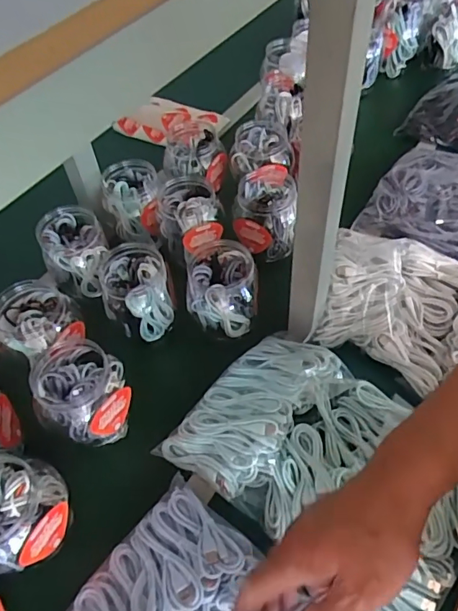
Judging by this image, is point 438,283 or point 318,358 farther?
point 438,283

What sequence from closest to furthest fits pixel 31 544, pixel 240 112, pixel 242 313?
pixel 31 544, pixel 242 313, pixel 240 112

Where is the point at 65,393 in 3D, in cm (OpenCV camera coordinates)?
(-20.3, 11.0, 58.6)

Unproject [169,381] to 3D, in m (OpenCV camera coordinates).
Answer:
(-0.100, 0.127, 0.785)

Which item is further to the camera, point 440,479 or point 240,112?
point 240,112

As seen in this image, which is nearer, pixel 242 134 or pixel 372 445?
pixel 372 445

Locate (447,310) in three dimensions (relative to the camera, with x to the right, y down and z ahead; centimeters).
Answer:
(33.3, 0.8, 71.9)

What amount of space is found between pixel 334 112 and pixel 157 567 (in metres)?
0.55

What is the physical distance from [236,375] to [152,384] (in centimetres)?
19.0

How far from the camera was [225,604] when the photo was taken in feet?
1.63

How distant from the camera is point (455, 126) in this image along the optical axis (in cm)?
96.1

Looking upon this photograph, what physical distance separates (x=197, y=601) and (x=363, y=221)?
0.66 m

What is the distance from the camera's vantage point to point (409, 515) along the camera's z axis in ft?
1.02

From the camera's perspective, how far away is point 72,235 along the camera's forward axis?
739mm

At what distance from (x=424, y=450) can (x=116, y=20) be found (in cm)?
31.3

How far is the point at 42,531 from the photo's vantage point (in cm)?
50.6

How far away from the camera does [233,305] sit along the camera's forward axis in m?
0.67

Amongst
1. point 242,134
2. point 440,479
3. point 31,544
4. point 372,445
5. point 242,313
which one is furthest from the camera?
point 242,134

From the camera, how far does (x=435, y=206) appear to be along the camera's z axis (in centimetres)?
84.9

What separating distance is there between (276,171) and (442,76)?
2.199 feet

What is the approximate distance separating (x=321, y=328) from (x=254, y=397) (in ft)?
0.51

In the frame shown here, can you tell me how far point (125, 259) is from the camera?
708mm

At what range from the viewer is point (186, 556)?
0.52 metres
